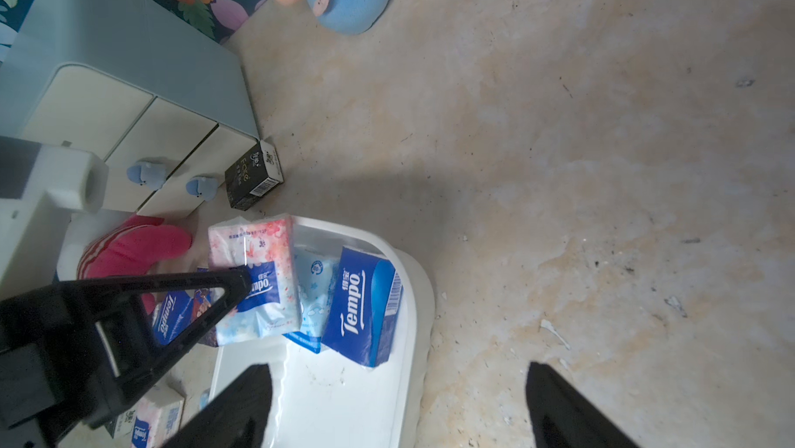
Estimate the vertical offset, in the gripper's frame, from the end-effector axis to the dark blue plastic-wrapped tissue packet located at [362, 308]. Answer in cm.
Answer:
down by 6 cm
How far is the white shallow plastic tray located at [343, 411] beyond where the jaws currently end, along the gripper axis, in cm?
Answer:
about 9 cm
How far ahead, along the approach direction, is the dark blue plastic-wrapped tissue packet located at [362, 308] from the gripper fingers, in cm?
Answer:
about 9 cm
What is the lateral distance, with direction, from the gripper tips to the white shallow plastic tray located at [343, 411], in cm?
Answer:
left by 4 cm
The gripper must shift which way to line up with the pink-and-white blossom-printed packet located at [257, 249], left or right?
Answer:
left
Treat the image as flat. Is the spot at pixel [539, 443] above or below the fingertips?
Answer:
below
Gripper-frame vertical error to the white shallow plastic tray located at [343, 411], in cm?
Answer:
down by 16 cm
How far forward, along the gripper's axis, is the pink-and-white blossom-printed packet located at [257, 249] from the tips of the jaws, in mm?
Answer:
about 99 mm
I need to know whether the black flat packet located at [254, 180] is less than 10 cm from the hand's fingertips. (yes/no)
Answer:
no
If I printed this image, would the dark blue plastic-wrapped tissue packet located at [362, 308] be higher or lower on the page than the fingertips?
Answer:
higher
